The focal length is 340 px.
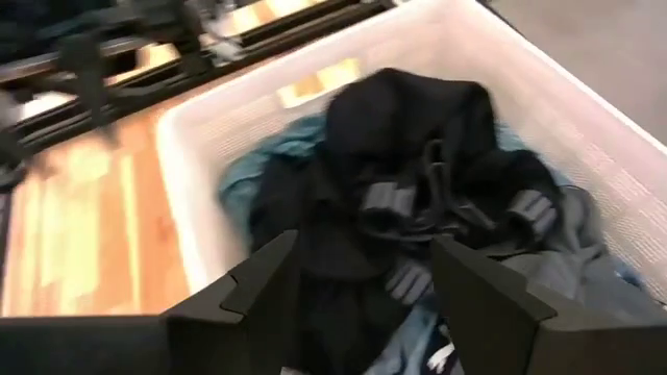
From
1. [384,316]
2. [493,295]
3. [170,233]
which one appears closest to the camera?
[493,295]

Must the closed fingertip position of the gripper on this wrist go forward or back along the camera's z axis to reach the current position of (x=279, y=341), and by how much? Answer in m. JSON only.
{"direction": "back", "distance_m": 0.027}

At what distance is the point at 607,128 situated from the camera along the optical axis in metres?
0.23

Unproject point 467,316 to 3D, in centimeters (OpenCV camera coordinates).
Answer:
(3.2, 3.1, 8.2)

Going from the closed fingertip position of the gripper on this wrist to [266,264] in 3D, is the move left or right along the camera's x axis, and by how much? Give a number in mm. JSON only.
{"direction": "left", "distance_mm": 27}

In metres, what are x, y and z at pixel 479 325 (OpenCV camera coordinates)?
(0.033, 0.031, 0.077)

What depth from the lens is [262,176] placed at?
293mm

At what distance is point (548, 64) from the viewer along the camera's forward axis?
0.841ft

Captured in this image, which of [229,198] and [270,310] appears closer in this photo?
[270,310]

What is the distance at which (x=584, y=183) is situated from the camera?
26.2 cm

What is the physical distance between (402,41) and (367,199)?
195mm

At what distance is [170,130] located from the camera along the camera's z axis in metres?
0.28

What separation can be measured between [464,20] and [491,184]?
0.18 metres

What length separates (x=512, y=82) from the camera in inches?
11.71

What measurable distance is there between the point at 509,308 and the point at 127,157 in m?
0.63

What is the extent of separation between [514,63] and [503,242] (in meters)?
0.16

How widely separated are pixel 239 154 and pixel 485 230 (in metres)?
0.24

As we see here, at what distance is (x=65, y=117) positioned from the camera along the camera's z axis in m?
0.61

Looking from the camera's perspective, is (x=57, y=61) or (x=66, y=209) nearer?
(x=57, y=61)

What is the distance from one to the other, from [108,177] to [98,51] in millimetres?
368

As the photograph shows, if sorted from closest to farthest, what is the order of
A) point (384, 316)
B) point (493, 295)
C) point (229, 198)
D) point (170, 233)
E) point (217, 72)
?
point (493, 295)
point (384, 316)
point (229, 198)
point (170, 233)
point (217, 72)

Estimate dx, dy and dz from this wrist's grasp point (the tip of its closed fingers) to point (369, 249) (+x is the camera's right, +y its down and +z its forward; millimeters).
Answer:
(13, 22, 123)

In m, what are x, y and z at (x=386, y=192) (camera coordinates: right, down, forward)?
(0.035, 0.001, 0.233)

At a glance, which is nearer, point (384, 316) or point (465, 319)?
point (465, 319)

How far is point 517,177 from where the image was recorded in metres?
0.23

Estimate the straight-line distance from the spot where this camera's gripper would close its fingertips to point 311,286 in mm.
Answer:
134

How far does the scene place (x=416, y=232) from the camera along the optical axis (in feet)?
0.75
